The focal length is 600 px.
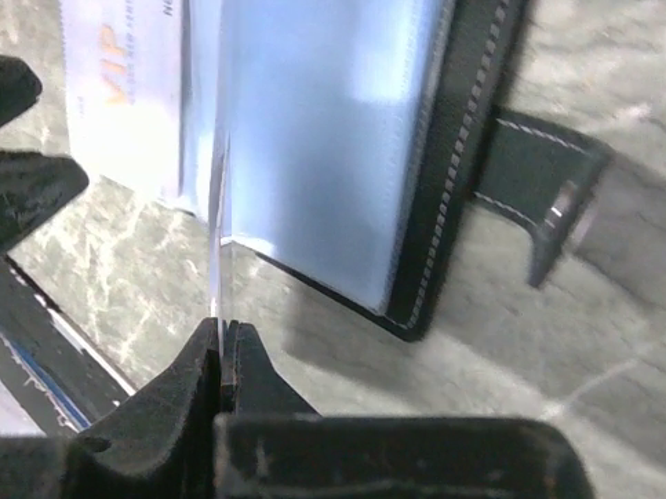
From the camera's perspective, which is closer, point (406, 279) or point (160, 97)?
point (406, 279)

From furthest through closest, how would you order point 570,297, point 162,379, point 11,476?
point 570,297
point 162,379
point 11,476

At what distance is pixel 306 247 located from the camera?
16.6 cm

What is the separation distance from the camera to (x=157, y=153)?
18.4cm

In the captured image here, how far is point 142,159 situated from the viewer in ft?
0.623

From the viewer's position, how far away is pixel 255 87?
0.153 metres

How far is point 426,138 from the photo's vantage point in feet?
0.441

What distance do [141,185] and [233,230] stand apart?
41 mm

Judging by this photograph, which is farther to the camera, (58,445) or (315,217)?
(315,217)

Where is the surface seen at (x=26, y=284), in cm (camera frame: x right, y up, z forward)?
(-17.4, -2.0, 31.9)

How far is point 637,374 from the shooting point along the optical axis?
13.0 centimetres

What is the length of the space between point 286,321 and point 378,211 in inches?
2.46

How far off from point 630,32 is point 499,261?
0.052 m

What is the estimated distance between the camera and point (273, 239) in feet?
0.565

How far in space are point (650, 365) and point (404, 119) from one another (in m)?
0.070

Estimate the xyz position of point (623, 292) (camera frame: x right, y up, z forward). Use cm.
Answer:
(5.7, -0.9, 12.6)

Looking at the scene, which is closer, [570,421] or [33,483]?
[33,483]

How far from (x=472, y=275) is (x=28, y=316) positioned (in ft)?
0.941

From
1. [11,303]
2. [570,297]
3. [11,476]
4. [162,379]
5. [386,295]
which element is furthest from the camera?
[11,303]

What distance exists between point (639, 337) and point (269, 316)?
0.107 metres

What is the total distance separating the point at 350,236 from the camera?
0.154 meters

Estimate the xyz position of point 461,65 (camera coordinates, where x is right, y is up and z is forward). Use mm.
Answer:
(25, 37, 125)

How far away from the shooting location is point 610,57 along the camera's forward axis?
11.4cm
